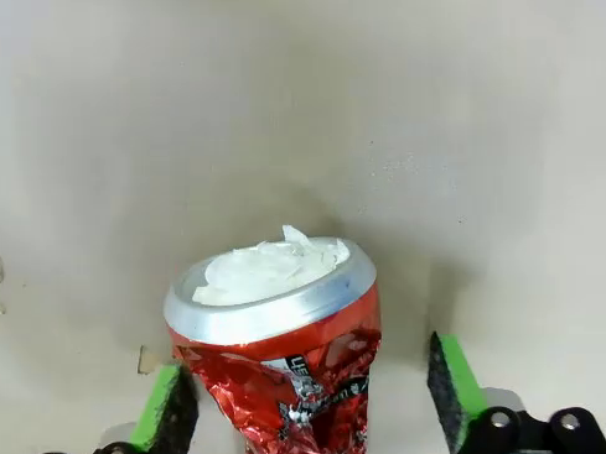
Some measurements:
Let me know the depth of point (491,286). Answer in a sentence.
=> Point (491,286) sits about 13.9 centimetres away.
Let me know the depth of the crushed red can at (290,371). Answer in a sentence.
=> The crushed red can at (290,371) sits about 8.9 centimetres away.
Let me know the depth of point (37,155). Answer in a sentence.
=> Point (37,155) sits about 10.7 centimetres away.
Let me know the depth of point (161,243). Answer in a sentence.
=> Point (161,243) sits about 12.1 centimetres away.
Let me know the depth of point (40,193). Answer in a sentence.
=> Point (40,193) sits about 11.1 centimetres away.
